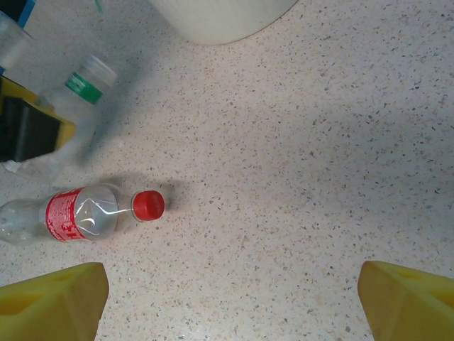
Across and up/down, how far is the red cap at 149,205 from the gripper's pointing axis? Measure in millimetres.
Move the gripper 79 millimetres left and 76 millimetres down.
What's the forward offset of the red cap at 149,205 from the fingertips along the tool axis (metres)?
0.16 metres from the fingertips.
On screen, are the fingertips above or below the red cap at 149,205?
The fingertips appear below the red cap at 149,205 in the picture.
